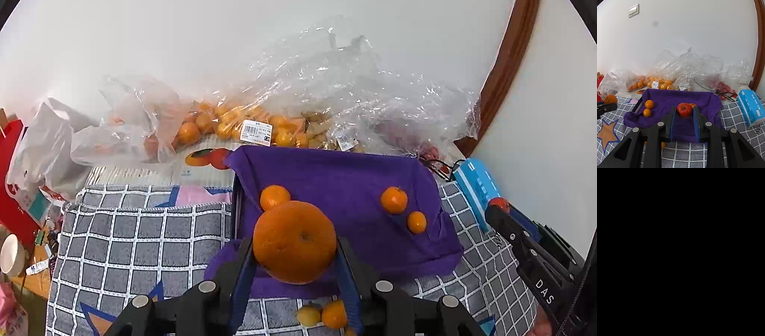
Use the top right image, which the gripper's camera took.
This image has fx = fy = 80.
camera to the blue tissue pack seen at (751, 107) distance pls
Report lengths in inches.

8.1 in

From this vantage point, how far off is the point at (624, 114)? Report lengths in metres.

0.305 m

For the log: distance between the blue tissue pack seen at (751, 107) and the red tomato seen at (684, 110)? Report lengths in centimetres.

27.2 cm

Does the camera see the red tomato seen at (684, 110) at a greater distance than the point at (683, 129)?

no

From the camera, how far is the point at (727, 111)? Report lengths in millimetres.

281 mm

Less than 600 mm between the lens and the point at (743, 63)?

yes

